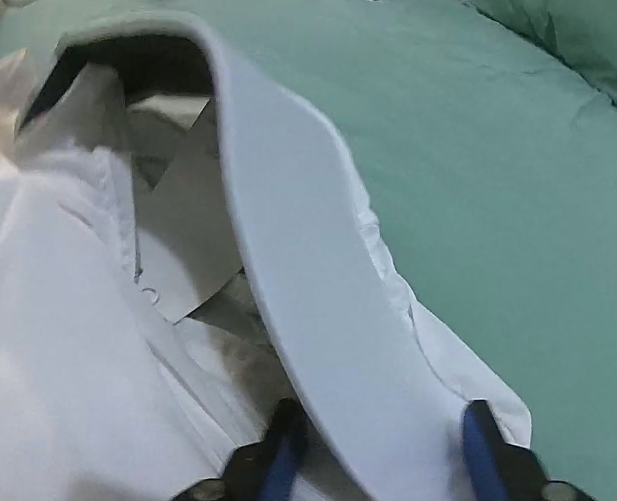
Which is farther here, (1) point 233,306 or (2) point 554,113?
(2) point 554,113

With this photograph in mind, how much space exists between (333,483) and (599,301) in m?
0.20

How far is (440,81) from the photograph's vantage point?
1.219 ft

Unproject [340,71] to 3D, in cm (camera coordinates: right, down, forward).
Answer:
(2.1, -14.9, 32.8)

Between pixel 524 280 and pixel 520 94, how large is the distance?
1.088 ft

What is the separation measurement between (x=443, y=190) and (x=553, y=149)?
0.19 meters

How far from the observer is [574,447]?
0.447 feet

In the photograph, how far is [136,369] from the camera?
11.4 cm

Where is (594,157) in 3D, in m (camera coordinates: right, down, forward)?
(0.297, -0.111, 0.369)

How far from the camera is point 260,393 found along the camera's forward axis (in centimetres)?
13.1

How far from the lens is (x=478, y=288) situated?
0.620ft

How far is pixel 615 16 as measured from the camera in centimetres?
59.0

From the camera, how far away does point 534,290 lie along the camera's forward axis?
0.20 meters

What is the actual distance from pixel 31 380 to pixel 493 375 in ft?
0.52

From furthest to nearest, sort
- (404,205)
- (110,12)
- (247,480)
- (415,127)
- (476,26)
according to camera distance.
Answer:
(476,26), (110,12), (415,127), (404,205), (247,480)

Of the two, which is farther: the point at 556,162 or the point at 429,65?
the point at 429,65

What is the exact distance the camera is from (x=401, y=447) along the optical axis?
97mm
